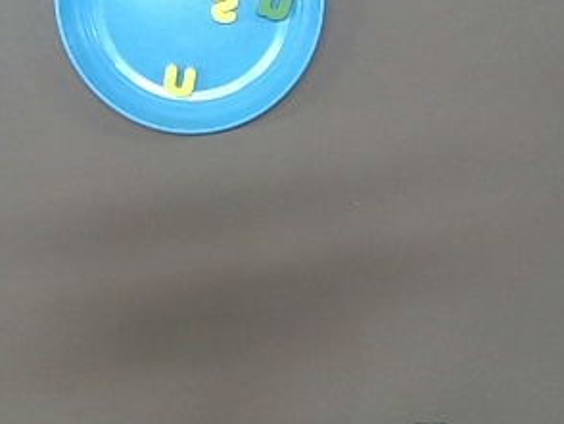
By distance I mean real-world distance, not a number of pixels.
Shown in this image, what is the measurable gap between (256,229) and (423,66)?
185 millimetres

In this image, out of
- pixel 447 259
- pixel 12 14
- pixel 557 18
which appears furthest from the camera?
pixel 447 259

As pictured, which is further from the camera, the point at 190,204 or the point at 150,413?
the point at 150,413

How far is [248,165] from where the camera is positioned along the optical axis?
1.941 ft

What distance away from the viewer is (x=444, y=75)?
58.7 cm

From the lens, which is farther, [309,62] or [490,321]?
[490,321]

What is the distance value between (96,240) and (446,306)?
0.29 m

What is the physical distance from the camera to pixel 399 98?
0.59 metres

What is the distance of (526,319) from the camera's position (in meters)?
0.65

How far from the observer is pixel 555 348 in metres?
0.66

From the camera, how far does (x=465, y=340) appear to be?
64.8cm

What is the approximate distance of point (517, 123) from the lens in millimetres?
602

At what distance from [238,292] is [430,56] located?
0.802 feet

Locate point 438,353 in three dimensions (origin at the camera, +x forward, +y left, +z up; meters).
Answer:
(0.649, -0.132, -0.120)

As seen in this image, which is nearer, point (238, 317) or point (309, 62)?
point (309, 62)

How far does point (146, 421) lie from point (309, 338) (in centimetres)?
15.6

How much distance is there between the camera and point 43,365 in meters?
0.62

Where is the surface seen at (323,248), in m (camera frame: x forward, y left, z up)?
(0.615, -0.033, -0.029)

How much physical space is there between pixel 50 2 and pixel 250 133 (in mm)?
182

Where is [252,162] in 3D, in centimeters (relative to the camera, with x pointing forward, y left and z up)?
(59.1, 2.4, 4.0)

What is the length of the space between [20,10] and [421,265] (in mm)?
378

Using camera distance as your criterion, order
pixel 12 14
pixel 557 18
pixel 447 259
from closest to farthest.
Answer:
pixel 12 14, pixel 557 18, pixel 447 259

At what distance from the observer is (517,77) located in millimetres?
593
